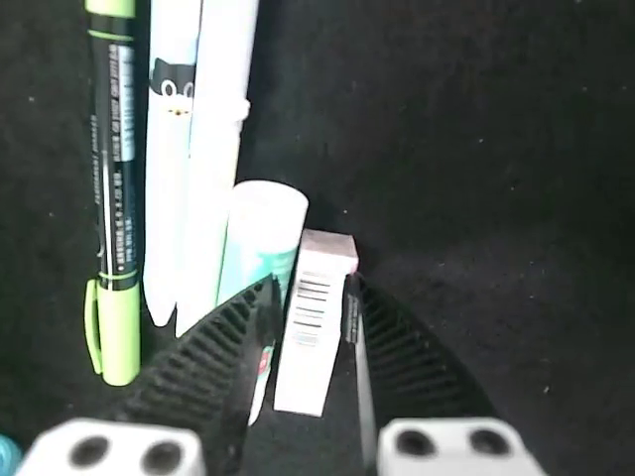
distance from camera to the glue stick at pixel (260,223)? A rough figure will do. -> about 0.12 metres
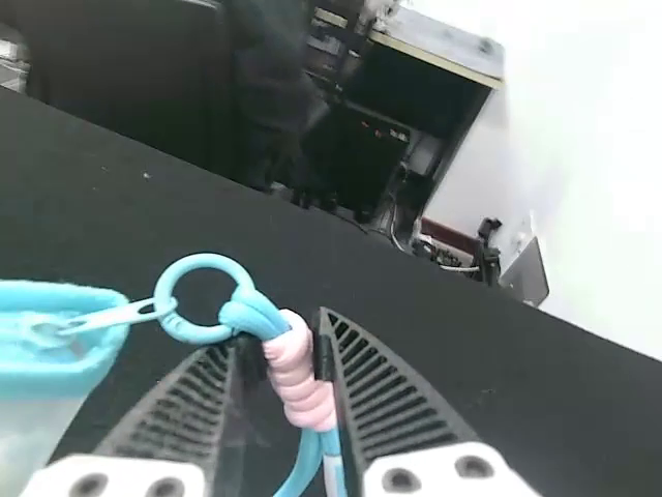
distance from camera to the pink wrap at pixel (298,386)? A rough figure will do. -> about 0.12 metres
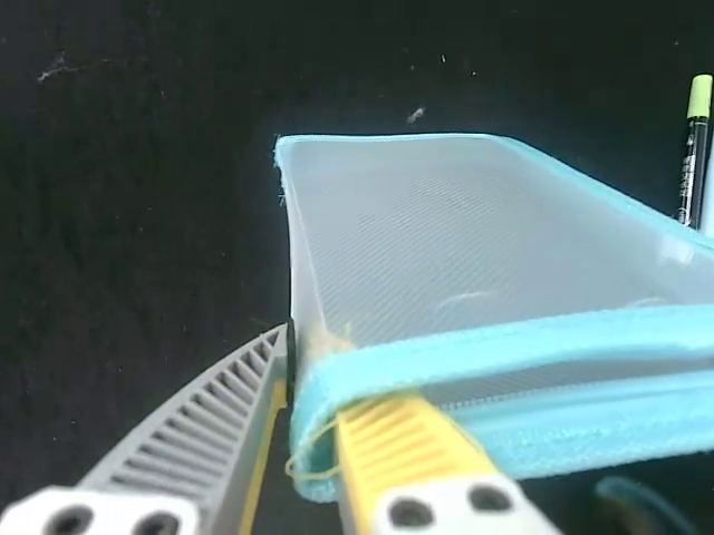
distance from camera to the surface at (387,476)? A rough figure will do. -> about 0.08 metres
